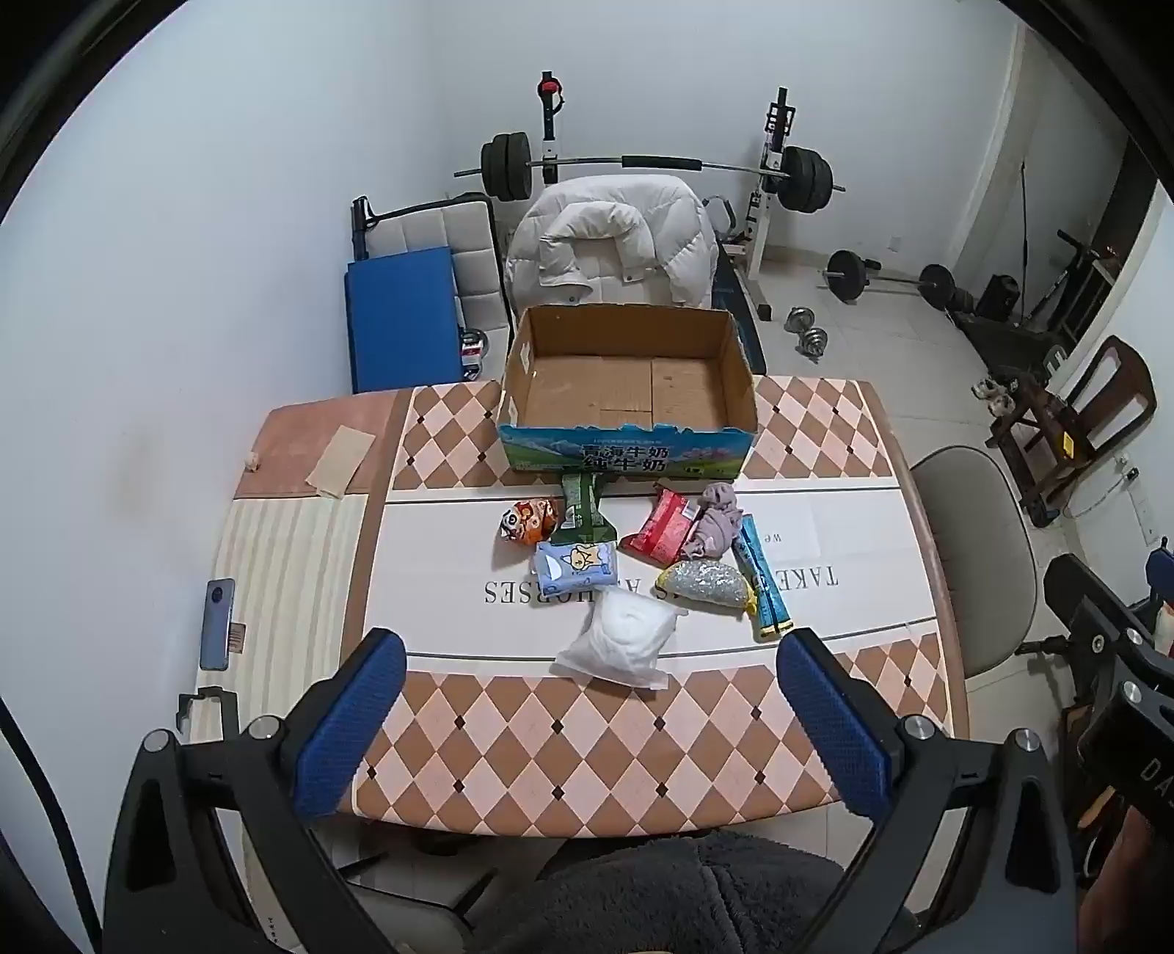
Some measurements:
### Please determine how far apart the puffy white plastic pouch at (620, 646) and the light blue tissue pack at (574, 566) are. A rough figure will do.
Approximately 0.12 m.

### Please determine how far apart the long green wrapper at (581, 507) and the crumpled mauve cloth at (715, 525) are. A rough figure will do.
Approximately 0.17 m.

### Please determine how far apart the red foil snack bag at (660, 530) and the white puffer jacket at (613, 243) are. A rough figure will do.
Approximately 0.87 m.

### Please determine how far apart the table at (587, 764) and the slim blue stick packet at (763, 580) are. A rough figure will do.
Approximately 0.30 m.

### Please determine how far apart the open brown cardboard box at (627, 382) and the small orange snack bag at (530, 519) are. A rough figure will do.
Approximately 0.30 m.

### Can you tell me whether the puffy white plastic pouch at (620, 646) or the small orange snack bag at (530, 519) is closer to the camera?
The puffy white plastic pouch.

